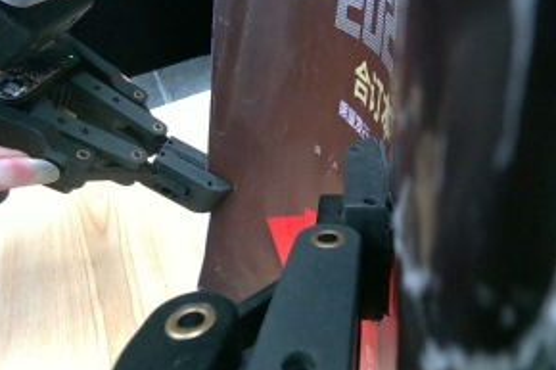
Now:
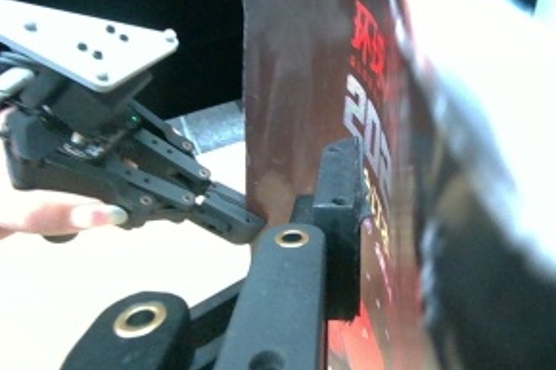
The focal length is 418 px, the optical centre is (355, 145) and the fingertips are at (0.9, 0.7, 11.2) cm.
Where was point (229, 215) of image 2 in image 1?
[187, 177]
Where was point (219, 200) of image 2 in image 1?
[176, 159]
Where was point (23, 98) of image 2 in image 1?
out of view
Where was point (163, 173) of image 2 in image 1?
[109, 125]
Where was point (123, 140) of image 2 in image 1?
[58, 84]
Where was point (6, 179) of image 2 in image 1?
out of view
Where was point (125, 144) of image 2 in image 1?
[60, 89]
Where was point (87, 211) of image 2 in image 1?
[6, 166]
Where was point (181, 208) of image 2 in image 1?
[128, 166]
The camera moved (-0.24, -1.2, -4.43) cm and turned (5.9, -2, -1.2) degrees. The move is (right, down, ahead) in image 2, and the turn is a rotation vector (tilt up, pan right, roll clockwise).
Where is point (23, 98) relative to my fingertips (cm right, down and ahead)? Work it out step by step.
Same point in image 1: out of view, so can't triangulate
Depth ≈ 19.4 cm
Right of the camera ≈ -15.6 cm
Down from the camera ≈ -2.2 cm
Offset = (right, down, depth) − fingertips = (-15.6, -2.2, 19.4) − (0.9, 0.7, 11.2) = (-16.5, -2.9, 8.2) cm
Between the fingers? no
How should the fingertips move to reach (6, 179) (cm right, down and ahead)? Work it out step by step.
Same point in image 1: out of view, so can't triangulate
Depth ≈ 21.1 cm
Right of the camera ≈ -17.8 cm
Down from the camera ≈ 1.7 cm
Offset = (right, down, depth) − fingertips = (-17.8, 1.7, 21.1) − (0.9, 0.7, 11.2) = (-18.7, 1.0, 9.9) cm
Between the fingers? no
